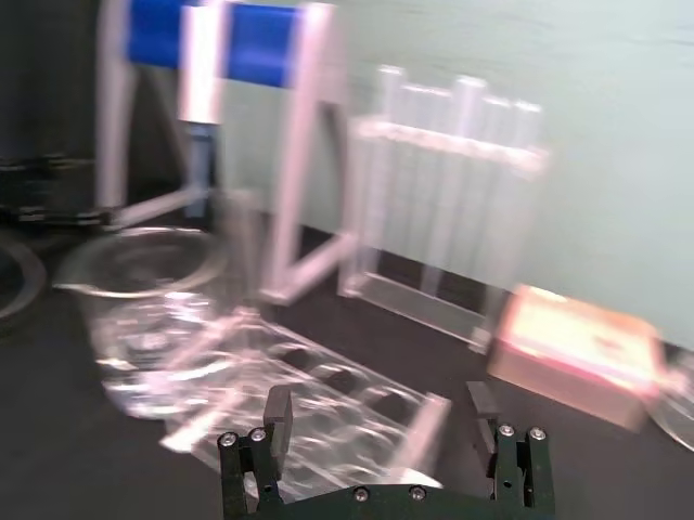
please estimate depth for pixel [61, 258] 48.7 cm.
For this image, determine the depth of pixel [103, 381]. 34.4 cm.
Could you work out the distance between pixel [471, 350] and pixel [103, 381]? 32.0 cm.
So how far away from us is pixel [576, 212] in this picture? 70.1 cm.
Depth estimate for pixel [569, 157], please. 66.9 cm.
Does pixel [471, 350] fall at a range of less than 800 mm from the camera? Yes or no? Yes.
